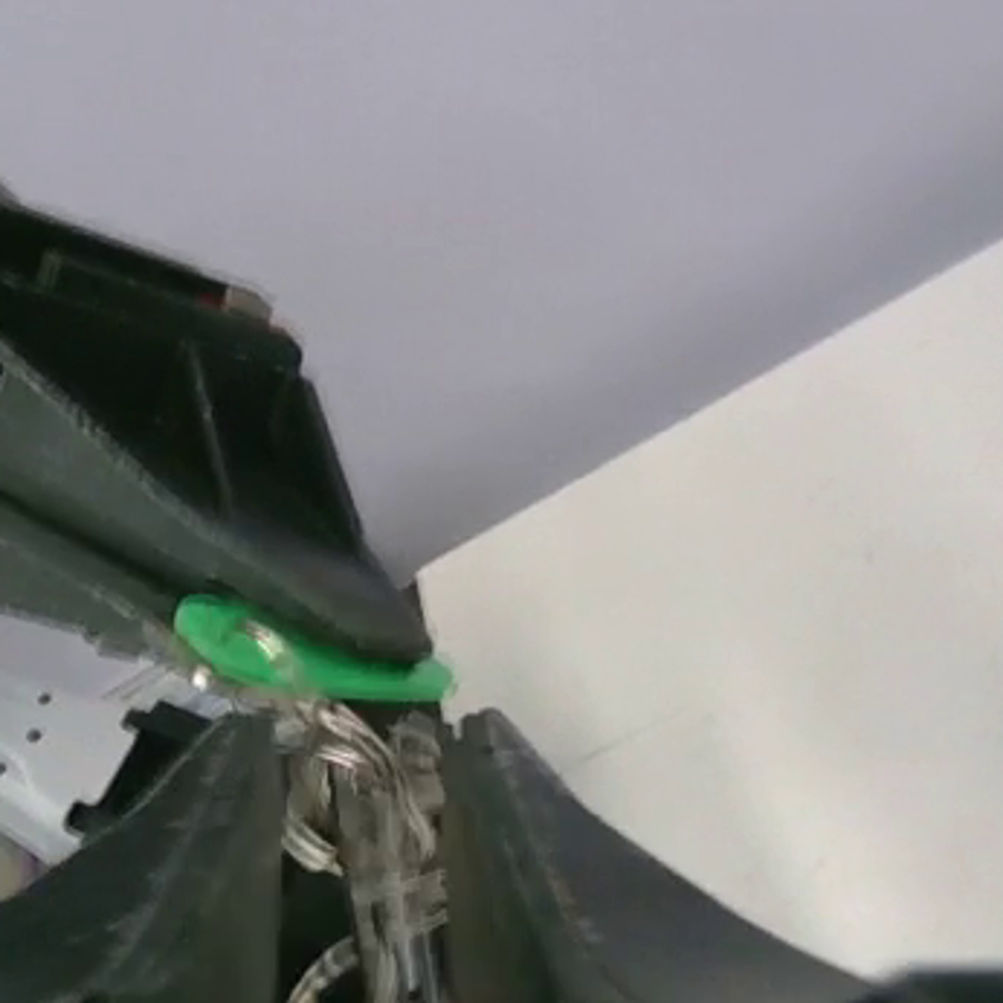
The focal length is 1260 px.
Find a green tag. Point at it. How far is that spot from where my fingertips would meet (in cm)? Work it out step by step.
Where the fingertips would meet: pixel (365, 732), depth ≈ 14.9 cm
Green tag: pixel (308, 671), depth ≈ 18.1 cm
Forward = object depth − fingertip depth = 18.1 − 14.9 = 3.2 cm
Right of the fingertips ≈ -0.8 cm
Down from the fingertips ≈ -0.5 cm
Total distance = √(forward² + right² + down²) = √(3.2² + (-0.8)² + (-0.5)²) = 3.3 cm
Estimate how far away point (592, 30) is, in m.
0.654
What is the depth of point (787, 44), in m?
0.664
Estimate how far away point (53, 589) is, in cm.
19.5
